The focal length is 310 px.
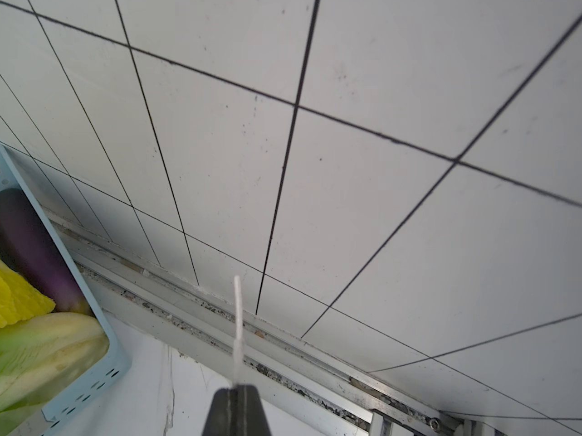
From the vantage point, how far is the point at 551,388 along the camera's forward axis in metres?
0.218

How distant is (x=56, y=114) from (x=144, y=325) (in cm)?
21.3

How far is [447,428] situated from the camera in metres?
0.331

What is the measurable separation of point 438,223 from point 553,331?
3.38 inches

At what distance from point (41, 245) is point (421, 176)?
0.356m

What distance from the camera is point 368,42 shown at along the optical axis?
11.4 cm

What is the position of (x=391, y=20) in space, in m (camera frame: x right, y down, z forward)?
(0.030, -0.059, 0.107)

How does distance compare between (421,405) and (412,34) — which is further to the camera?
(421,405)

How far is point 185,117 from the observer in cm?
17.4

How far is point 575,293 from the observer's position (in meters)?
0.159

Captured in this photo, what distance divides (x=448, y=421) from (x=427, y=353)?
13.7cm

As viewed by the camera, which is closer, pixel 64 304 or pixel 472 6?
pixel 472 6

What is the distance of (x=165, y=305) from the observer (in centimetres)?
33.2

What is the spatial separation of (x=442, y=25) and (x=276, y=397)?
305mm

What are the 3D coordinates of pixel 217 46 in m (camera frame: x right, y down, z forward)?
(-0.034, -0.072, 0.135)

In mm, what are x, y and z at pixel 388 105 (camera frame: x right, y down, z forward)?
(35, -39, 126)

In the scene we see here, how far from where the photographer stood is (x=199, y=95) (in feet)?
0.519

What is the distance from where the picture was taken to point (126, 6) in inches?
5.45

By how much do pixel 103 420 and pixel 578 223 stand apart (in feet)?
1.146

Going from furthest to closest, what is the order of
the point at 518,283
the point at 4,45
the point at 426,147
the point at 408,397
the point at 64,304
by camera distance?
the point at 408,397 → the point at 64,304 → the point at 4,45 → the point at 518,283 → the point at 426,147

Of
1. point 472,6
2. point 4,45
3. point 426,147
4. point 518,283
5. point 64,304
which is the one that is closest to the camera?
point 472,6

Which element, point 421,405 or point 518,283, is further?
point 421,405

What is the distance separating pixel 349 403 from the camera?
32.3 centimetres
